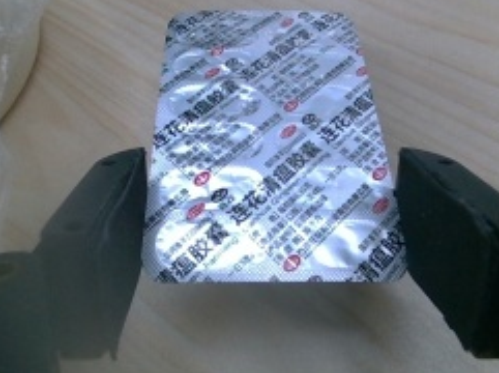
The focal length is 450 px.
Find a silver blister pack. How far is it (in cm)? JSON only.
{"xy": [272, 210], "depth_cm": 8.5}
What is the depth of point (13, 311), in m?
0.056
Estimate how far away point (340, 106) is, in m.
0.099
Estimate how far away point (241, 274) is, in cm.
7.9
